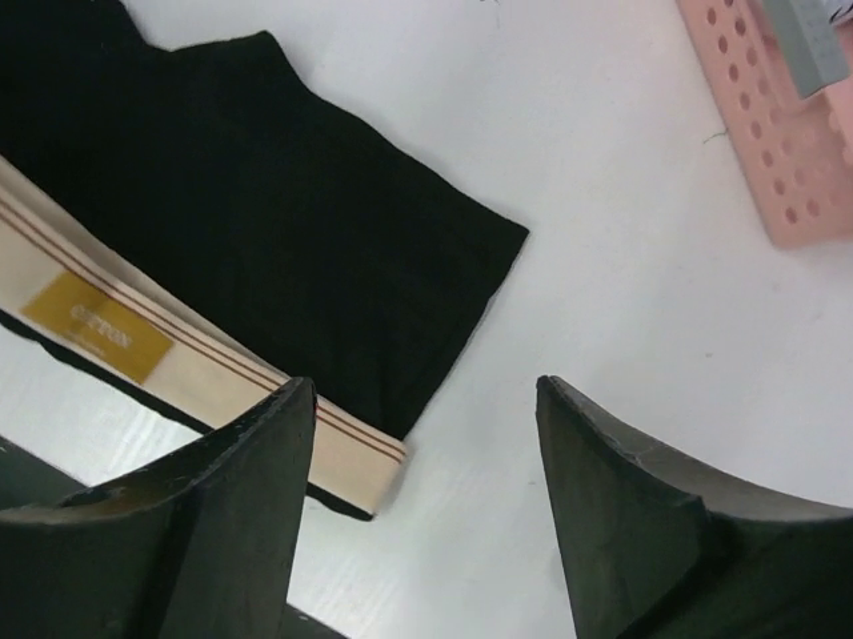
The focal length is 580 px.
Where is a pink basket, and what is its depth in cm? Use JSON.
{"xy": [833, 185], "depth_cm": 23.6}
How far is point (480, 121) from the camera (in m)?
0.287
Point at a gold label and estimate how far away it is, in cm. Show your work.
Location: (72, 309)
Edges: (42, 290), (159, 362)
Size in the image = √((159 − 42)² + (362 − 290)²) = 137 px
Actual size ≈ 5.3 cm
Distance from the camera = focal length × actual size ÷ size in the image = 580 × 5.3 ÷ 137 = 22.4 cm
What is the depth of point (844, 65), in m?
0.211
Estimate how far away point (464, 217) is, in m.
0.280
